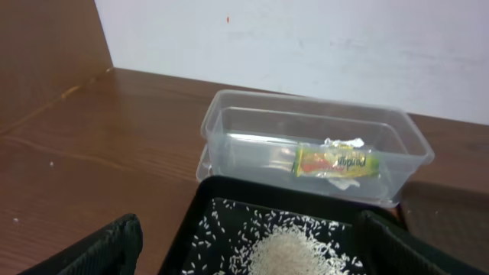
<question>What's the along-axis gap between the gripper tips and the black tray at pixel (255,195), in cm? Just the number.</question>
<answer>21.8</answer>
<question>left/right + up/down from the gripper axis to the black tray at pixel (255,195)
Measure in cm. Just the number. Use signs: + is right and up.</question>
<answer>1.4, -16.4</answer>
